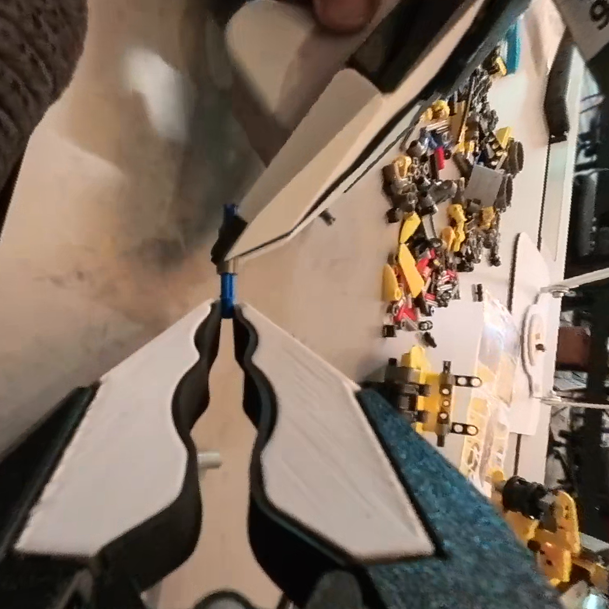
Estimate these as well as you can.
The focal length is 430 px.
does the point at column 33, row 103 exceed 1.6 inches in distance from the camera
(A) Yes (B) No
A
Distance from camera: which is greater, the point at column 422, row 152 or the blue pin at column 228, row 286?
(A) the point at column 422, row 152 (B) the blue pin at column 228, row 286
A
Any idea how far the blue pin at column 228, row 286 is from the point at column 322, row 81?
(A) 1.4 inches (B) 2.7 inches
B
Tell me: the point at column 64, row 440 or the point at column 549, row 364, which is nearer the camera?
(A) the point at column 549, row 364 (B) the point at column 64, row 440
B
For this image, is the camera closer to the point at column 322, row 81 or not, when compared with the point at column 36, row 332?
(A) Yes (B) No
B
